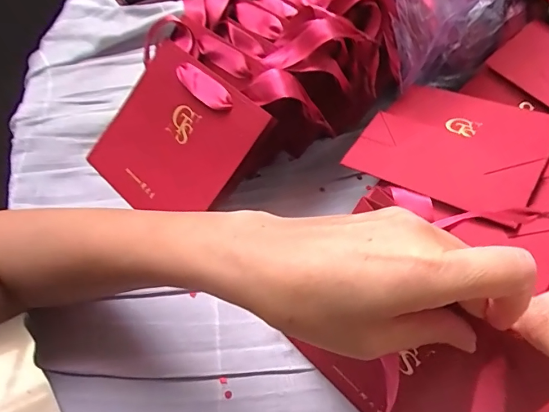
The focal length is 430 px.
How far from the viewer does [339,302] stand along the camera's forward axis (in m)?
0.169

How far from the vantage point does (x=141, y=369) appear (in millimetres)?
305

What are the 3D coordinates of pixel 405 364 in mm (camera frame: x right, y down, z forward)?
(74, 89, 241)

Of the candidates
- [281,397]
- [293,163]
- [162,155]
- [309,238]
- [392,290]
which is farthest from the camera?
[293,163]

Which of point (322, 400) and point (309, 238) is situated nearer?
point (309, 238)

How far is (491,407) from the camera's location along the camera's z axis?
0.192m

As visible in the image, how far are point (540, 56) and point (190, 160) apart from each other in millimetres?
359

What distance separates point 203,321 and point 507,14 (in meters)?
0.425

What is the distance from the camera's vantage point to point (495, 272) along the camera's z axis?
0.525 feet

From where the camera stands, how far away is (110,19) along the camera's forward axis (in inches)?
20.83

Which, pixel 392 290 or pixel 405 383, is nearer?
pixel 392 290

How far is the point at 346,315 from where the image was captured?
172 millimetres

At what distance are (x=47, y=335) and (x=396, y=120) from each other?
1.090 ft

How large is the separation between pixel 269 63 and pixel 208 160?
96mm

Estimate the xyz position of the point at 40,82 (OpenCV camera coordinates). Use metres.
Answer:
(-0.257, -0.136, 0.469)

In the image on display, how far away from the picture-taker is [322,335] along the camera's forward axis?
0.180 meters

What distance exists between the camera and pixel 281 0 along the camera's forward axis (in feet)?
1.265

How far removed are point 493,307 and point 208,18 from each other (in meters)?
0.328

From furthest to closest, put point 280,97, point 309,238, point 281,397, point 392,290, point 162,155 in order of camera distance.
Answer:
point 162,155 > point 280,97 > point 281,397 > point 309,238 > point 392,290

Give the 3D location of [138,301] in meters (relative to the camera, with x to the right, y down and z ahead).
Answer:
(-0.106, 0.075, 0.333)

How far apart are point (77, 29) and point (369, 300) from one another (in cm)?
50.2

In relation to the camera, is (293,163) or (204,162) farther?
(293,163)

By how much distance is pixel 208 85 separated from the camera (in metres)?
0.354
